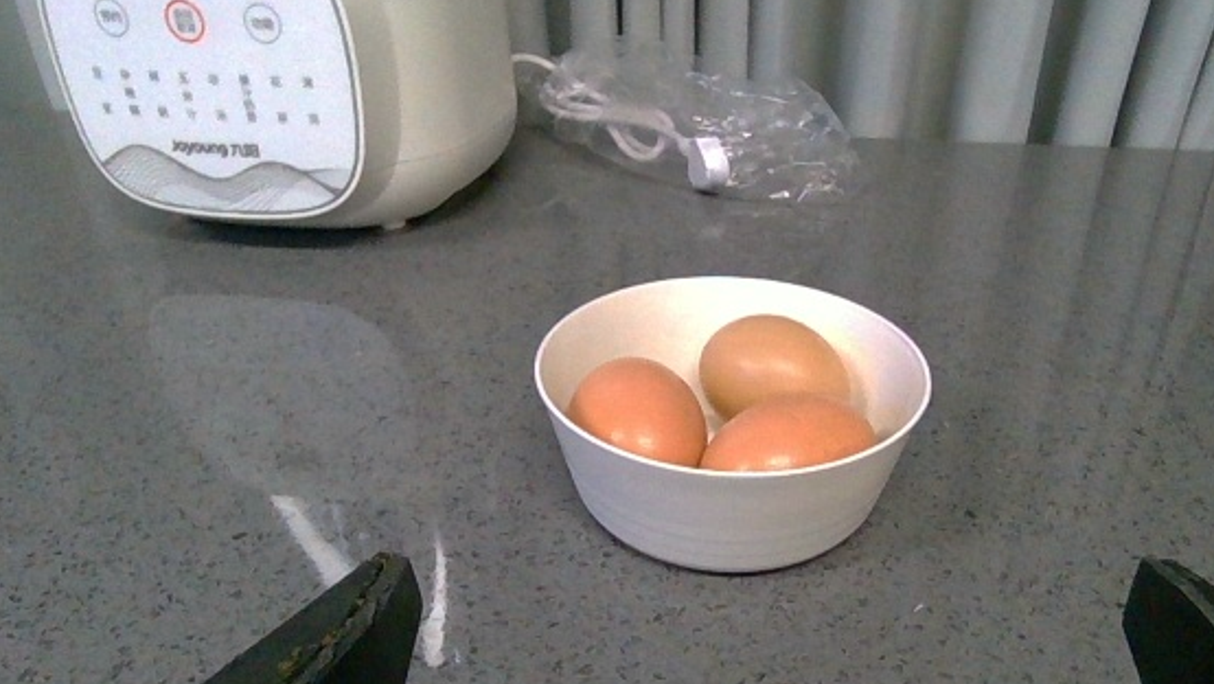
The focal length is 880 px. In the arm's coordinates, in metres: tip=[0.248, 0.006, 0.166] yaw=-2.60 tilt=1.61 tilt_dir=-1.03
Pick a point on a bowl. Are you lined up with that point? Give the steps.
Bowl: at (695, 518)
Going straight down, the gripper lands: below the picture
Gap right in the picture ≈ -0.007 m
Gap up in the picture ≈ 0.110 m
Picture right, in the arm's axes = (cos(yaw), sin(yaw)) = (cos(-2.60), sin(-2.60)) = (-0.857, -0.516)
Picture up, in the arm's axes = (-sin(yaw), cos(yaw)) = (0.516, -0.857)
Move = gap right × picture right + gap up × picture up = -0.007 × (-0.857, -0.516) + 0.110 × (0.516, -0.857) = (0.063, -0.091) m
New position = tip + move = (0.248, 0.006) + (0.063, -0.091) = (0.311, -0.085) m
Length of the move = √(0.063² + (-0.091)²) = 0.111 m
Lined up (within 0.02 m)? 0.111 ≥ 0.02, so no
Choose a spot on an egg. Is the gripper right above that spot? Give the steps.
Egg: at (632, 402)
Going straight down, the gripper lands: below the picture
Gap right in the picture ≈ -0.026 m
Gap up in the picture ≈ 0.146 m
Picture right, in the arm's axes = (cos(yaw), sin(yaw)) = (cos(-2.60), sin(-2.60)) = (-0.857, -0.516)
Picture up, in the arm's axes = (-sin(yaw), cos(yaw)) = (0.516, -0.857)
Move = gap right × picture right + gap up × picture up = -0.026 × (-0.857, -0.516) + 0.146 × (0.516, -0.857) = (0.098, -0.112) m
New position = tip + move = (0.248, 0.006) + (0.098, -0.112) = (0.346, -0.106) m
Length of the move = √(0.098² + (-0.112)²) = 0.149 m
Lined up (within 0.02 m)? 0.149 ≥ 0.02, so no
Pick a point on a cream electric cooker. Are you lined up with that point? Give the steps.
Cream electric cooker: at (277, 23)
Going straight down, the gripper lands: below the picture
Gap right in the picture ≈ -0.191 m
Gap up in the picture ≈ 0.338 m
Picture right, in the arm's axes = (cos(yaw), sin(yaw)) = (cos(-2.60), sin(-2.60)) = (-0.857, -0.516)
Picture up, in the arm's axes = (-sin(yaw), cos(yaw)) = (0.516, -0.857)
Move = gap right × picture right + gap up × picture up = -0.191 × (-0.857, -0.516) + 0.338 × (0.516, -0.857) = (0.338, -0.191) m
New position = tip + move = (0.248, 0.006) + (0.338, -0.191) = (0.586, -0.185) m
Length of the move = √(0.338² + (-0.191)²) = 0.388 m
Lined up (within 0.02 m)? 0.388 ≥ 0.02, so no
